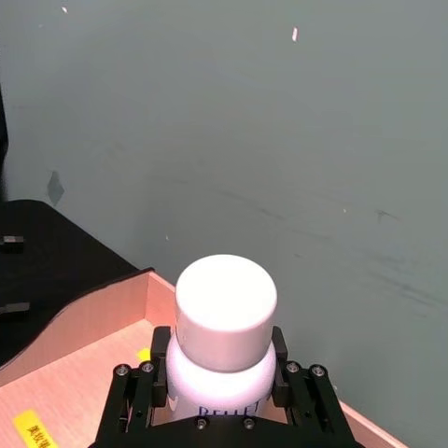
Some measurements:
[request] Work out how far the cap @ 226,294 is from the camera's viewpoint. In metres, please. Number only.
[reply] 0.122
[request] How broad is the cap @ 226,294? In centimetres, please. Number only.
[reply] 3.1
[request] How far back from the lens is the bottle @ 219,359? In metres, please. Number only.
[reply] 0.118
